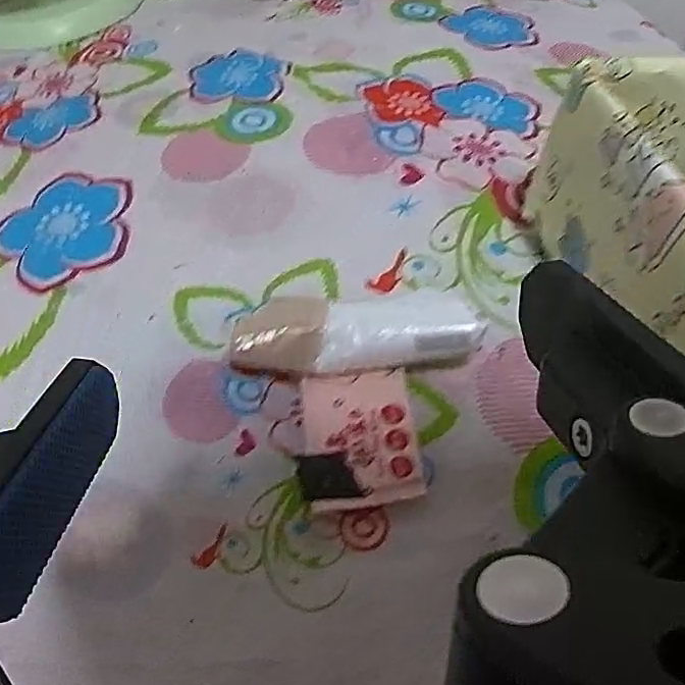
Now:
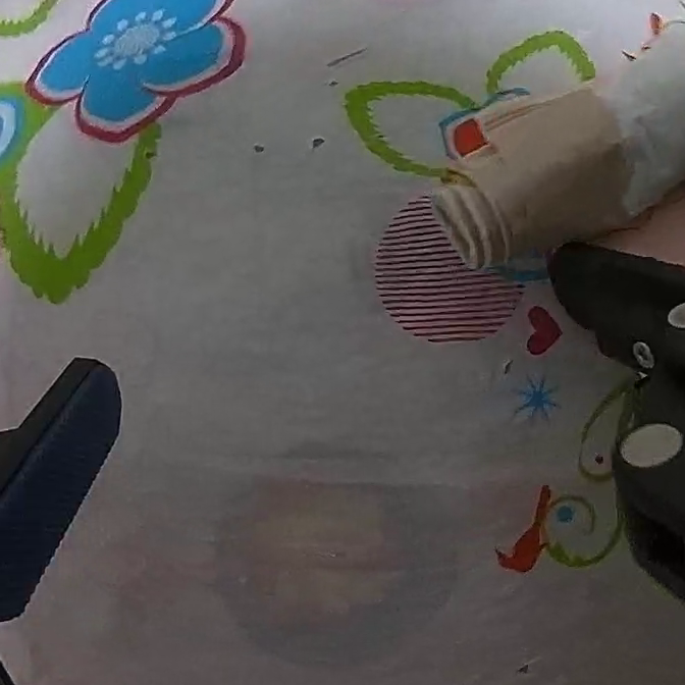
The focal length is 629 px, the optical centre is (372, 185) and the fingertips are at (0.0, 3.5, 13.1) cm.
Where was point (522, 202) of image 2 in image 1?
[259, 370]
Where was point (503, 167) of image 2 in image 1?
[253, 349]
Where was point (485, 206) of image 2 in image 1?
[237, 370]
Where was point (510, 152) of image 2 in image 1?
[261, 341]
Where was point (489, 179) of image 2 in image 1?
[243, 356]
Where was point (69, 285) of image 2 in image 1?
out of view
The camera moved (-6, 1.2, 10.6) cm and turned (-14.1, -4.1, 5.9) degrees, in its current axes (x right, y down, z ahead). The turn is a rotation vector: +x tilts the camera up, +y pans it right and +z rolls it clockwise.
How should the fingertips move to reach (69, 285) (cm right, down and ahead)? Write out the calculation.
In image 1: out of view, so can't triangulate
Estimated depth: about 14.9 cm
Right of the camera: about -7.9 cm
Down from the camera: about 2.6 cm
Offset = (right, down, depth) - fingertips = (-7.9, 2.6, 14.9) - (0.0, 3.5, 13.1) = (-7.9, -0.9, 1.8) cm
Between the fingers? no
